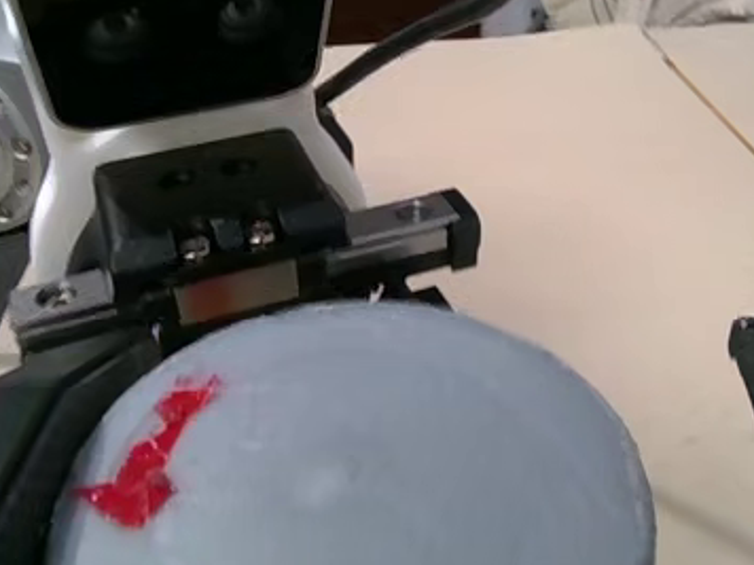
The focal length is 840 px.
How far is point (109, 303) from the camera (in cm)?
12.6
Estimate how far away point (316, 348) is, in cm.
7.8
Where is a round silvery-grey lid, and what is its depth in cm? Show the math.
Pixel: (354, 530)
Endpoints: (51, 547), (653, 547)
Size in pixels = 653 - 51 = 602 px
True size ≈ 4.8 cm
Distance from the camera = focal length · true size / size in pixels = 840 · 4.8 / 602 = 6.7 cm
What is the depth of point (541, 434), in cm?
7.2
